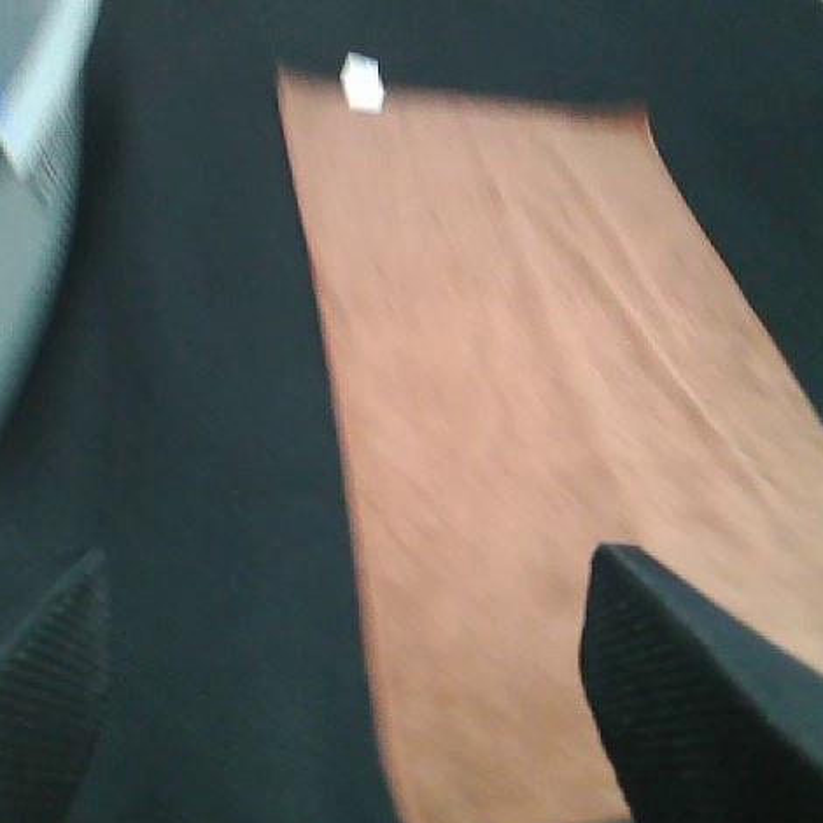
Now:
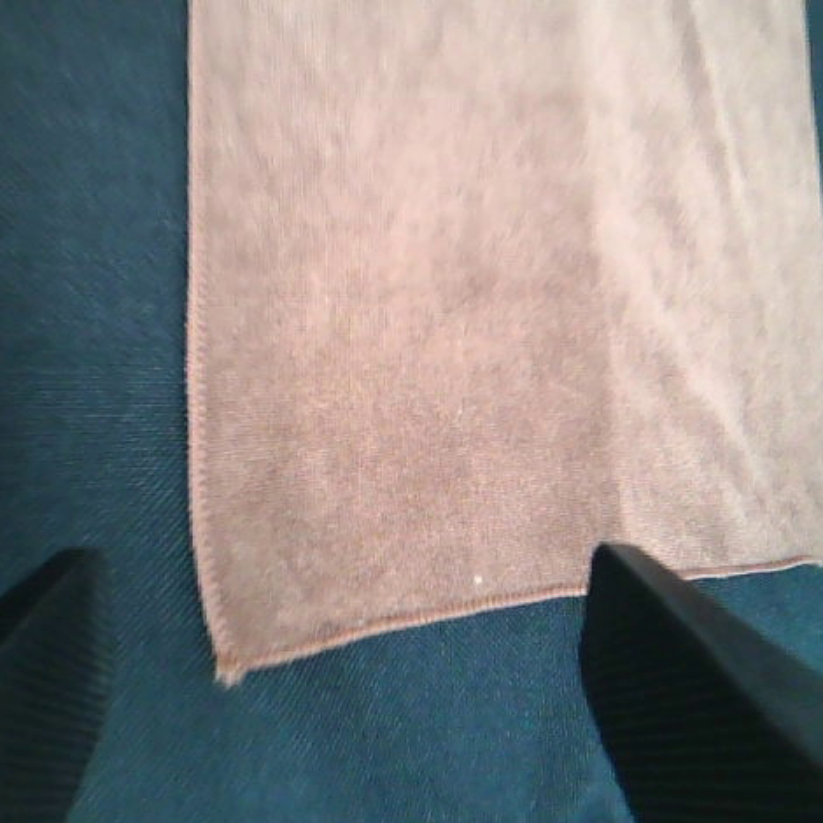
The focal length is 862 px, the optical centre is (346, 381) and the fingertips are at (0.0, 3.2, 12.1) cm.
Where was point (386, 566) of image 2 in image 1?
[539, 793]
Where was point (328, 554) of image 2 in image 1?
[493, 784]
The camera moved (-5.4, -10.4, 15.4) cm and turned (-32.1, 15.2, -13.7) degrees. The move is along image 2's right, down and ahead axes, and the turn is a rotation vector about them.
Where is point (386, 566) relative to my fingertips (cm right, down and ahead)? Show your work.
Match in image 1: (539, 793)
Lens distortion: small
Corrected for the turn = (539, 793) rotated by (32.1, -15.2, 13.7) degrees = (260, 285)
Shift in y = 285 − 566 = -281 px
Pixels from centre = 285 − 381 = -96 px
Depth = (focal length × move down − pixels from centre × move ahead) ÷ shift = (862 × (-10.4) − (-96) × 15.4) ÷ (-281) = (-8964.8 − (-1478.4)) ÷ (-281) = -7486.4 ÷ (-281) = 26.6 cm
Right of the camera = (x − centre x) × depth ÷ focal length = (386 − 346) × 26.6 ÷ 862 = 1.2 cm
Down from the camera = (y − centre y) × depth ÷ focal length = (566 − 381) × 26.6 ÷ 862 = 5.7 cm
From the fingertips = (right, down, depth) − fingertips = (1.2, 5.7, 26.6) − (0.0, 3.2, 12.1) = (1.2, 2.5, 14.5) cm
If I closed now, would that point be between the fingertips? no
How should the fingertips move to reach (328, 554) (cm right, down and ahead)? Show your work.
Match in image 1: (493, 784)
Lens distortion: small
Corrected for the turn = (493, 784) rotated by (32.1, -15.2, 13.7) degrees = (221, 270)
Shift in y = 270 − 554 = -284 px
Pixels from centre = 270 − 381 = -111 px
Depth = (focal length × move down − pixels from centre × move ahead) ÷ shift = (862 × (-10.4) − (-111) × 15.4) ÷ (-284) = (-8964.8 − (-1709.4)) ÷ (-284) = -7255.4 ÷ (-284) = 25.5 cm
Right of the camera = (x − centre x) × depth ÷ focal length = (328 − 346) × 25.5 ÷ 862 = -0.5 cm
Down from the camera = (y − centre y) × depth ÷ focal length = (554 − 381) × 25.5 ÷ 862 = 5.1 cm
From the fingertips = (right, down, depth) − fingertips = (-0.5, 5.1, 25.5) − (0.0, 3.2, 12.1) = (-0.5, 1.9, 13.4) cm
If I closed now, would that point be between the fingertips? no
